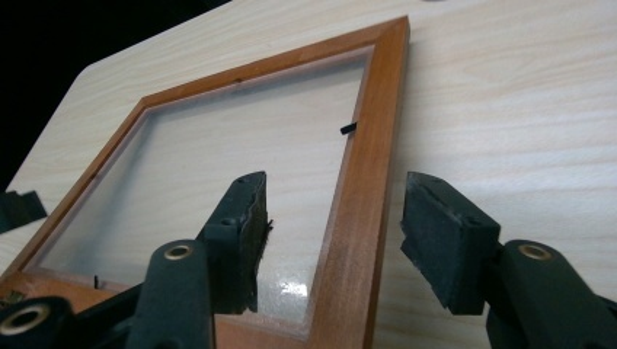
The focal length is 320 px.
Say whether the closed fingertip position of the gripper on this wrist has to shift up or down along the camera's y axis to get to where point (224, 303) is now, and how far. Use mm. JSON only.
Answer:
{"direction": "down", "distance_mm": 25}

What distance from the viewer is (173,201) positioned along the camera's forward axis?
235 millimetres

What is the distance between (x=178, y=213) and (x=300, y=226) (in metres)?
0.104

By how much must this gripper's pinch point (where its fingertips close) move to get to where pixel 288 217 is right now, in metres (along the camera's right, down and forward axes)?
(-0.020, 0.018, 0.066)

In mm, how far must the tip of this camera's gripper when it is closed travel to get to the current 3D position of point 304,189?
70

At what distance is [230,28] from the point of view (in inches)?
12.62

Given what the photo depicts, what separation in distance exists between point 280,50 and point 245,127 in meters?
0.076

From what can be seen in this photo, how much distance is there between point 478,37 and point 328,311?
0.165 m

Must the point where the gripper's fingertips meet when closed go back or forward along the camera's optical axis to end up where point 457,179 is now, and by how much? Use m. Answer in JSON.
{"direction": "forward", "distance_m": 0.032}

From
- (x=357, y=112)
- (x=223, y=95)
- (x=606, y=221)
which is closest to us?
(x=606, y=221)

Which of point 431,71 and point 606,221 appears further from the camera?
point 431,71

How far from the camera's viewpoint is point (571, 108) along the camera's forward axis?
0.441ft

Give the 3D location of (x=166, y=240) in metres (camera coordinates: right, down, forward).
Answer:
(-0.098, 0.046, 0.219)

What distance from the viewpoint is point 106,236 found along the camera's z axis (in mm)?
257

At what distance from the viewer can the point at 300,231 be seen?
0.170m

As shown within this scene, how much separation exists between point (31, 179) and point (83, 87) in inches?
5.88

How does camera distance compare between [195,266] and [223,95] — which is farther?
[223,95]

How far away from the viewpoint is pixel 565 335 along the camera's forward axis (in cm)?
4.6

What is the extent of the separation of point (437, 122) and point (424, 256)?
9.8 centimetres

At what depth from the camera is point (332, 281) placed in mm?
105

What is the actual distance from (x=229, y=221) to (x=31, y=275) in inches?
8.11

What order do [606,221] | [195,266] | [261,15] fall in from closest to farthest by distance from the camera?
[195,266]
[606,221]
[261,15]

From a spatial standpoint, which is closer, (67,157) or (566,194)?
(566,194)

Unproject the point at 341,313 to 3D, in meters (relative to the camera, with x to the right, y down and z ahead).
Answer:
(0.010, 0.043, 0.097)

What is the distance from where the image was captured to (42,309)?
54 mm

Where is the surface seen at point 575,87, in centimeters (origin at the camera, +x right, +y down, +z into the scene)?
(11.7, -3.8, 13.7)

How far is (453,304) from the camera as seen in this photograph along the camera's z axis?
0.236 feet
